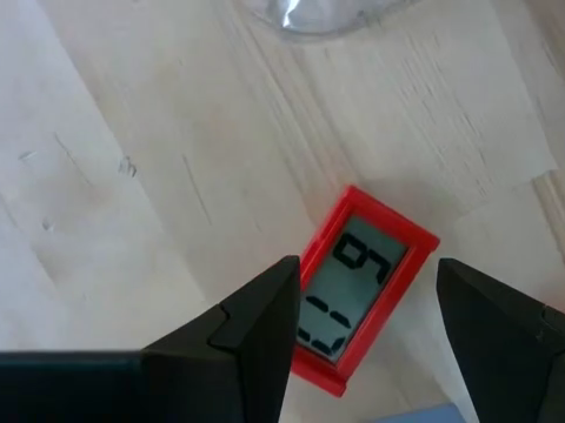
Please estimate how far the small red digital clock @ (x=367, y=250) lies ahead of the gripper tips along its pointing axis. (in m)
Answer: 0.022 m
